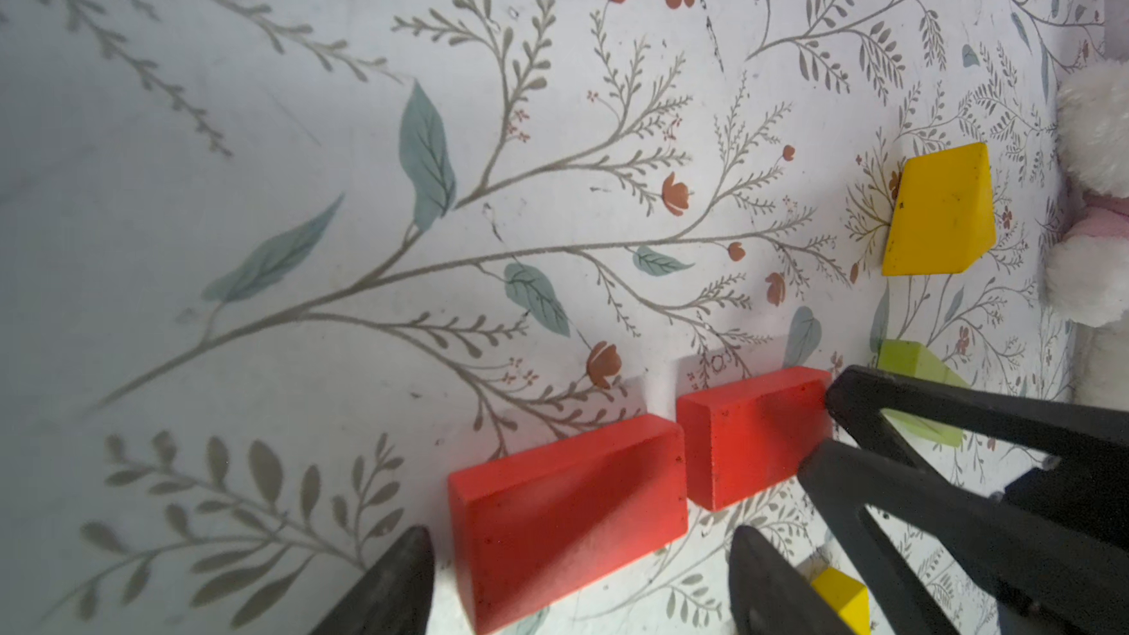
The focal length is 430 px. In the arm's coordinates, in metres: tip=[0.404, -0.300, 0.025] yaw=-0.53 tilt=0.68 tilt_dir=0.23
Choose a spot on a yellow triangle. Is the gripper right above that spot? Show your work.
Yellow triangle: at (942, 216)
Going straight down, the gripper lands at: (576, 536)
Offset right in the picture ≈ 0.167 m
Offset up in the picture ≈ 0.081 m
Picture right, in the arm's axes = (cos(yaw), sin(yaw)) = (cos(-0.53), sin(-0.53)) = (0.863, -0.506)
Picture up, in the arm's axes = (-sin(yaw), cos(yaw)) = (0.506, 0.863)
Move = offset right × picture right + offset up × picture up = 0.167 × (0.863, -0.506) + 0.081 × (0.506, 0.863) = (0.185, -0.015) m
New position = tip + move = (0.404, -0.300) + (0.185, -0.015) = (0.589, -0.315) m
Distance to move = √(0.185² + (-0.015)²) = 0.186 m
Lined up (within 0.02 m)? 0.186 ≥ 0.02, so no
